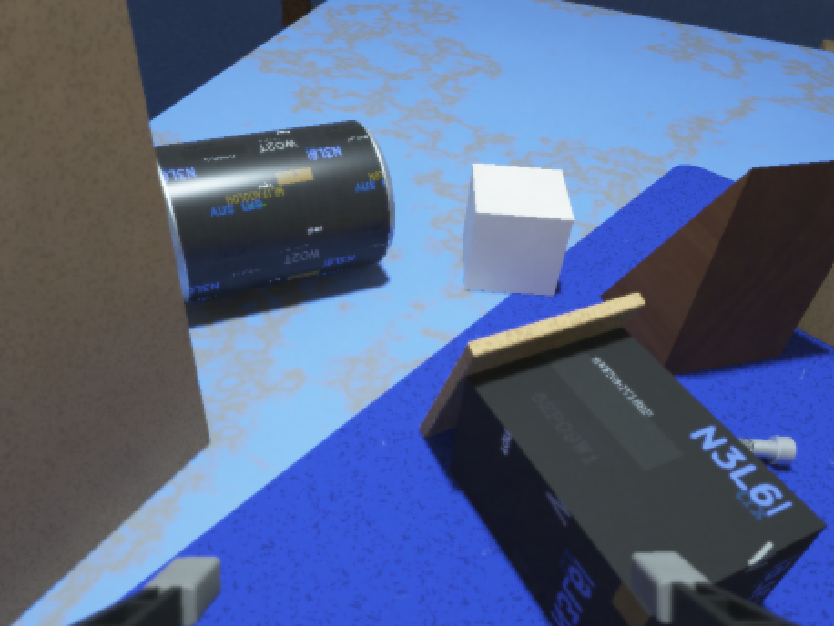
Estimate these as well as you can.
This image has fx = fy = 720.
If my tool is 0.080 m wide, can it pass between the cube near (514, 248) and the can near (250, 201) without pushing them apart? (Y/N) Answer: N
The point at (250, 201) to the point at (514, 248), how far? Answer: About 0.134 m
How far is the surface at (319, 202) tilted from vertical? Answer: About 31°
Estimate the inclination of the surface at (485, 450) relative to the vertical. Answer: About 0°
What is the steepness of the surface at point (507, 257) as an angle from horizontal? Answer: About 90°
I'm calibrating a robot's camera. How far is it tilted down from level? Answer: About 39°
